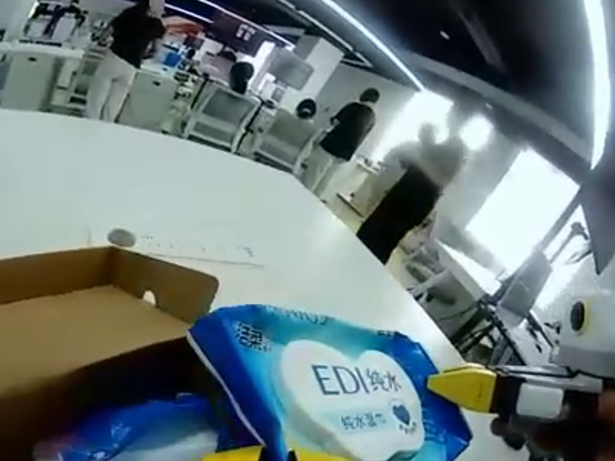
depth from camera for point [283, 97]
a) 3643 millimetres
b) 5970 millimetres
Answer: a) 3643 millimetres
Next: point [222, 374] or point [122, 337], which is closer to the camera?
a) point [222, 374]
b) point [122, 337]
Answer: a) point [222, 374]
Tell which is farther away: point [156, 97] or point [174, 168].
a) point [156, 97]
b) point [174, 168]
Answer: a) point [156, 97]
Could you estimate how far point [168, 159] is from the camera?
a) 1529 millimetres
b) 714 millimetres
Answer: b) 714 millimetres
What depth would a depth sensor at the camera report for point [83, 69]?
a) 1949 millimetres
b) 1385 millimetres
Answer: a) 1949 millimetres
How far is it from point [122, 337] over to point [156, 97]?
a) 2018 millimetres
b) 2833 millimetres
Answer: b) 2833 millimetres
How far do you reckon point [174, 168] is from point [168, 159]?
a) 27 millimetres
b) 55 millimetres
Answer: b) 55 millimetres
